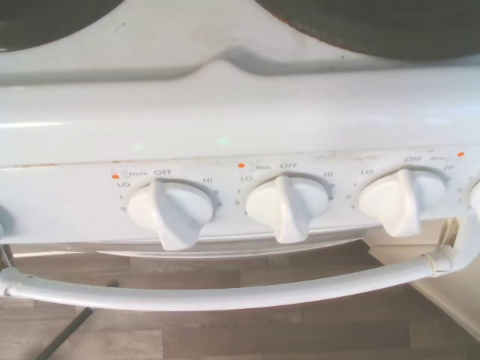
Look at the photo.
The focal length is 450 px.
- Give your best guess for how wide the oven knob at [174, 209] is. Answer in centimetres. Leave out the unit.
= 3.2
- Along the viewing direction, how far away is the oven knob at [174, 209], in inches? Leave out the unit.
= 10.1
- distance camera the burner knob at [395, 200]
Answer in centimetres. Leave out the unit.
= 26.1
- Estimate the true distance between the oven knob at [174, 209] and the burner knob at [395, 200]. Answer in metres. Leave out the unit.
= 0.128
